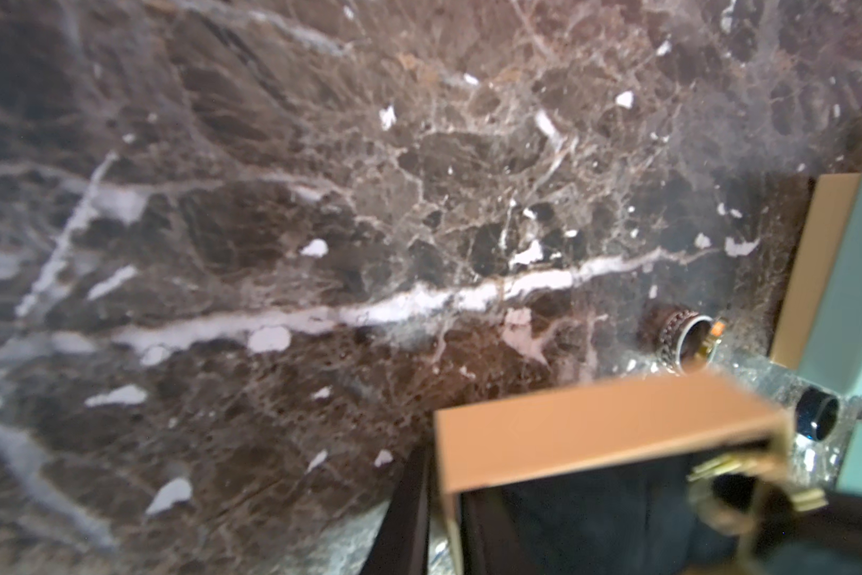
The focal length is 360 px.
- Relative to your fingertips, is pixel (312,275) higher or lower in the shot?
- higher
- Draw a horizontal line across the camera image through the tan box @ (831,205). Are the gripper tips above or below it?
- below
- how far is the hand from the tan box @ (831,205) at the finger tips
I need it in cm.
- 18 cm
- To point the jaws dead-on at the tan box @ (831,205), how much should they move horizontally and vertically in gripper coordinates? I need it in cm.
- right 16 cm and up 4 cm
